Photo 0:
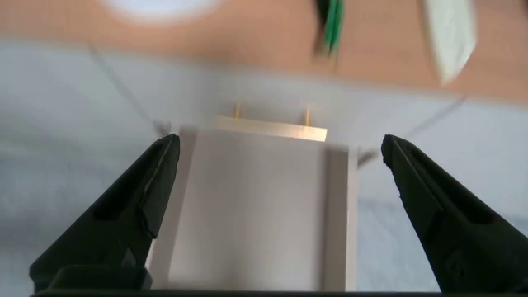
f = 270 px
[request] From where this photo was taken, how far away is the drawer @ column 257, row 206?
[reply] 61.1 cm
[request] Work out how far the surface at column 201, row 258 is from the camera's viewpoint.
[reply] 56.6 cm
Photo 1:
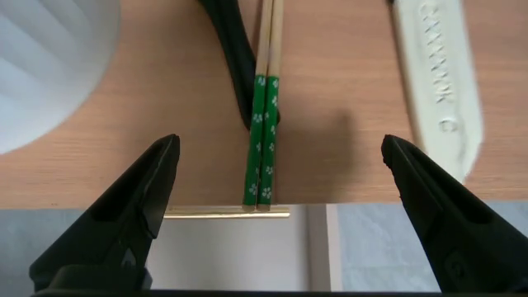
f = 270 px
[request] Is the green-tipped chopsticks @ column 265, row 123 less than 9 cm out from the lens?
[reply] no
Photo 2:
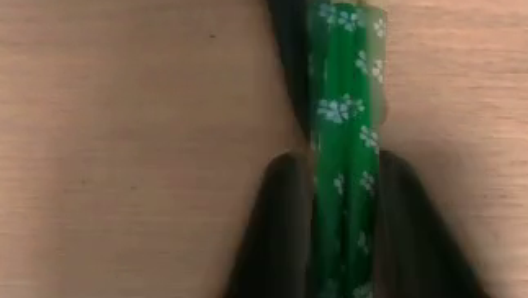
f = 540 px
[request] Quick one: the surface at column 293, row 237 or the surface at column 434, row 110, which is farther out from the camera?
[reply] the surface at column 434, row 110
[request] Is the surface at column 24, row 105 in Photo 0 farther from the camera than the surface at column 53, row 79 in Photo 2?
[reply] yes
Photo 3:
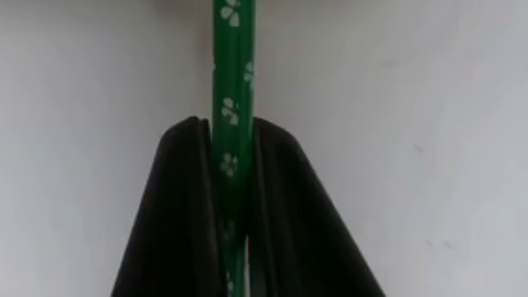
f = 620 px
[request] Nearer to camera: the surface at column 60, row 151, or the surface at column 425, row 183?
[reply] the surface at column 60, row 151
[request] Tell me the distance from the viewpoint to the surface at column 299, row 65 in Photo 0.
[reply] 24.3 cm
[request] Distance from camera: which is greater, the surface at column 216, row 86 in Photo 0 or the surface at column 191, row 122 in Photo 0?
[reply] the surface at column 191, row 122 in Photo 0
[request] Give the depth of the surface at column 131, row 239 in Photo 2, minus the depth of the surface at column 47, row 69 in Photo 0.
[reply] -17.0 cm
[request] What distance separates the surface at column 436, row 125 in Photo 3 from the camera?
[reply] 18.3 cm
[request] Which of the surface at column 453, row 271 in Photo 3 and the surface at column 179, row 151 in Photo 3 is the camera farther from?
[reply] the surface at column 453, row 271 in Photo 3
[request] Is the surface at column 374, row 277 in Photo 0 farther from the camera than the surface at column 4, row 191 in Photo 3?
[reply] yes
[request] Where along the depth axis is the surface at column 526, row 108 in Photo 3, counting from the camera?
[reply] 18.6 cm
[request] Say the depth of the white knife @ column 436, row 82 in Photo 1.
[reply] 18.8 cm
